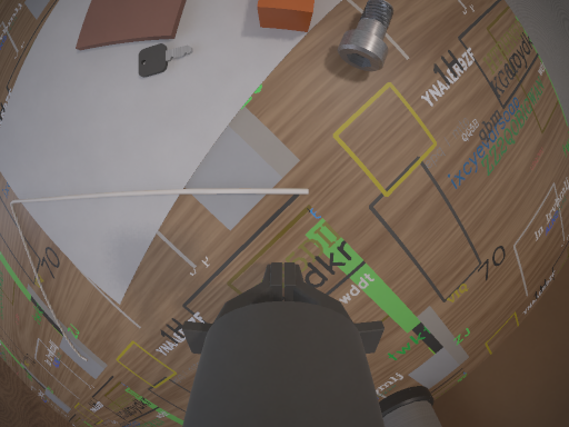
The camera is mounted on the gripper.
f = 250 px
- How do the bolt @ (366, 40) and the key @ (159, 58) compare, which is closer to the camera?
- The bolt, by the look of it.
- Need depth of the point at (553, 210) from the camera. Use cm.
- Depth: 17.9 centimeters.
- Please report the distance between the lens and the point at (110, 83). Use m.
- The depth is 0.143 meters.
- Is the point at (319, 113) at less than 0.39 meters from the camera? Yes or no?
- Yes.
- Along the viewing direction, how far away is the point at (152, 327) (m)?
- Maybe 0.199 meters.
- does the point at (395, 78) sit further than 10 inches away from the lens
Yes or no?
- No.
